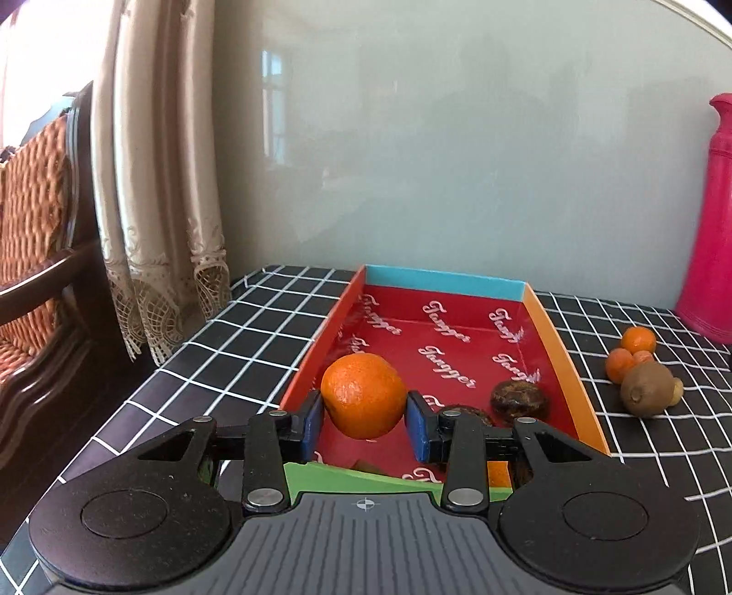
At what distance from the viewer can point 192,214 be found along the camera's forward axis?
462 mm

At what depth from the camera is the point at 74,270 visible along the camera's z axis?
1.352 feet

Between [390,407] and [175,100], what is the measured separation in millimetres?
534

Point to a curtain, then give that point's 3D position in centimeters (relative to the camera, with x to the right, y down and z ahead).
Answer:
[151, 182], at (-31.0, -19.3, 39.9)

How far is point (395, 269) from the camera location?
1.112 ft

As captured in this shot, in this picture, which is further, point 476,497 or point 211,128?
point 211,128

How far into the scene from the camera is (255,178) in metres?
0.509

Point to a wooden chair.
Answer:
(41, 256)

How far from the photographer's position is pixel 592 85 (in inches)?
12.69

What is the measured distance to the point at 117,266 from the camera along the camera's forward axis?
42.6 centimetres

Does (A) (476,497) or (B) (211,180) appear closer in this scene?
(A) (476,497)

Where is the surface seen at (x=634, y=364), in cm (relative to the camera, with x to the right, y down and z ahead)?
(25.5, 4.6, 24.7)

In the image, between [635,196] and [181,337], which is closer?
[635,196]

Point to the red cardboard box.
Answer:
[462,330]

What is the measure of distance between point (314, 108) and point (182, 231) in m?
0.281

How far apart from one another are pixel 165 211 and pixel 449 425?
51.5cm

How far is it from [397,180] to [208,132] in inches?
11.62

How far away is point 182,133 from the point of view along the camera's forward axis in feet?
1.322

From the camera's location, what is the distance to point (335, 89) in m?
0.419

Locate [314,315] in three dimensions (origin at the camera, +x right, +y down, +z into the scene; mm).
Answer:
(-55, -1, 372)
